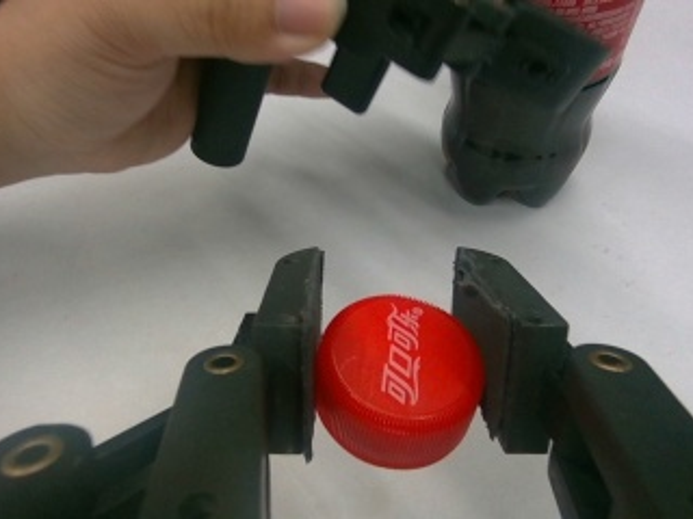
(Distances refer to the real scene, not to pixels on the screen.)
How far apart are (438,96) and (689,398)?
0.630 feet

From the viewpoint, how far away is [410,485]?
148 millimetres

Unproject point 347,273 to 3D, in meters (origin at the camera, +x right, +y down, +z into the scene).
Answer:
(0.000, 0.006, 0.200)

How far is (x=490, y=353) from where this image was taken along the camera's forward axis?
8.2 centimetres

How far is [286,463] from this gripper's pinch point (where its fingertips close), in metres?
0.080

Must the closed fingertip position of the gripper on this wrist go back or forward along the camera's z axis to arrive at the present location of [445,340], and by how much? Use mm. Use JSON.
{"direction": "back", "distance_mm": 26}

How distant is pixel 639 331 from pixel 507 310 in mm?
126

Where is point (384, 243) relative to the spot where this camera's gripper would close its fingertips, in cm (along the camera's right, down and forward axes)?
(0.8, -1.4, 9.6)

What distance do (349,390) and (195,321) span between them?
13.1cm

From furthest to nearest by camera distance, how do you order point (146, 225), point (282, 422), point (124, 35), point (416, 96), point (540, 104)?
point (416, 96) > point (146, 225) > point (540, 104) > point (124, 35) > point (282, 422)

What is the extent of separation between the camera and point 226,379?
65 millimetres

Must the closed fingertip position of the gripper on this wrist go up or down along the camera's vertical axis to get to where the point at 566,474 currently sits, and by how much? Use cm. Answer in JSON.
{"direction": "down", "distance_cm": 2.5}

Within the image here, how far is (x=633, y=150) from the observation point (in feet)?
0.748

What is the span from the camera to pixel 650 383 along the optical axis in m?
0.064

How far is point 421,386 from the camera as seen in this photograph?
7.9 centimetres

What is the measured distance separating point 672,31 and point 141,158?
31.5 cm

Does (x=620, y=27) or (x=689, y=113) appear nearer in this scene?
(x=620, y=27)

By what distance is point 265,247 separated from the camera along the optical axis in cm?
21.3

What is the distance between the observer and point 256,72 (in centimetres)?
17.3

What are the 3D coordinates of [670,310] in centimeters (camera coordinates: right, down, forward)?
(12.1, 1.9, 17.5)

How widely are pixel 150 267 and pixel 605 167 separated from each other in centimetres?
21.7

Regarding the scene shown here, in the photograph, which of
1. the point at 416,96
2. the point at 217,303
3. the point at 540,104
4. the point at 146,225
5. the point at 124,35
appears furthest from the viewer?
the point at 416,96

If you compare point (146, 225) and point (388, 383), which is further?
point (146, 225)

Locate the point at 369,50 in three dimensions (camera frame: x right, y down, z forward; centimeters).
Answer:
(0.6, -5.9, 13.2)

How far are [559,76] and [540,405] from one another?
108 millimetres

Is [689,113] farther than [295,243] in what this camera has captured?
Yes

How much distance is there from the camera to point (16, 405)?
0.580 feet
